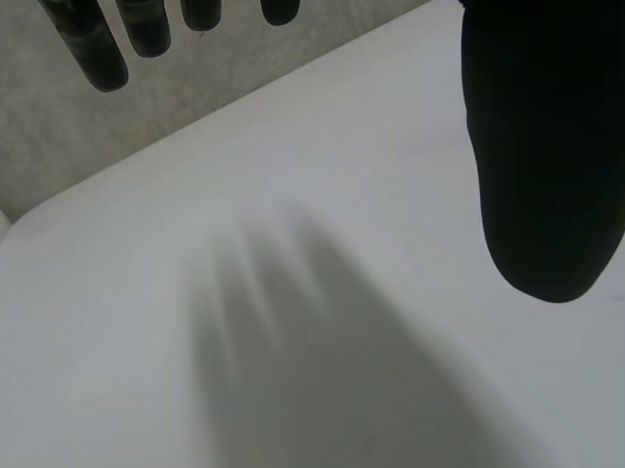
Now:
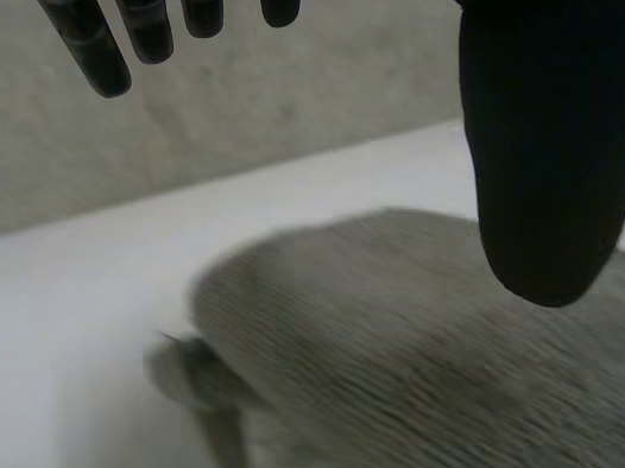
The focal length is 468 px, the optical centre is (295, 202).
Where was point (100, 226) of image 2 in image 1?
[326, 67]
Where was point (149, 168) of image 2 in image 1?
[349, 10]
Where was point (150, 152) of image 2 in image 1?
out of view
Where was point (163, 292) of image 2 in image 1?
[428, 84]
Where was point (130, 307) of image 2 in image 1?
[404, 99]
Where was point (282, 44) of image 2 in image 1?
out of view
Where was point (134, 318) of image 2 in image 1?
[416, 103]
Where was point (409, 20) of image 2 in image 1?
out of view
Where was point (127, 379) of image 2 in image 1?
[442, 132]
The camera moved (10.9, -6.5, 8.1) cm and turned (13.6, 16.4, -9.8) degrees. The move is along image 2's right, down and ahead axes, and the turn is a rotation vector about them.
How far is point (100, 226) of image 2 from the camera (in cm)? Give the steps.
In image 1: (326, 67)
Lens distortion: small
With the camera's turn undone = (326, 67) rotated by (-13.6, -16.4, 9.8) degrees = (205, 176)
Shift in x = 205 - 100 = 105 px
Pixels from centre = 205 - 295 = -90 px
Depth = (focal length * move right - pixels from centre * move ahead) / shift = (468 * 10.9 - (-90) * 8.1) / 105 = (5101.2 - (-729)) / 105 = 5830.2 / 105 = 55.5 cm
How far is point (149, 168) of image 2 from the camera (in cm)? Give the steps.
In image 1: (349, 10)
Lens distortion: small
With the camera's turn undone = (349, 10) rotated by (-13.6, -16.4, 9.8) degrees = (236, 130)
Shift in x = 236 - 149 = 87 px
Pixels from centre = 236 - 295 = -59 px
Depth = (focal length * move right - pixels from centre * move ahead) / shift = (468 * 10.9 - (-59) * 8.1) / 87 = (5101.2 - (-477.9)) / 87 = 5579.1 / 87 = 64.1 cm
